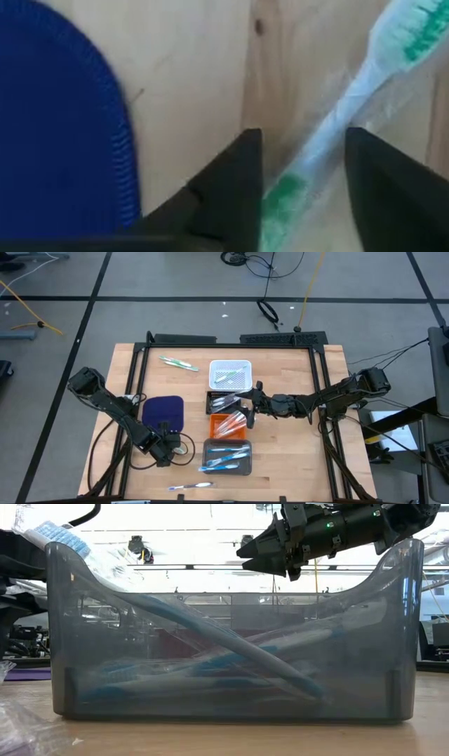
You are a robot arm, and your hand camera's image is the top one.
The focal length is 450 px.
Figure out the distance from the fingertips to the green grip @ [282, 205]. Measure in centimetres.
1.6 cm.
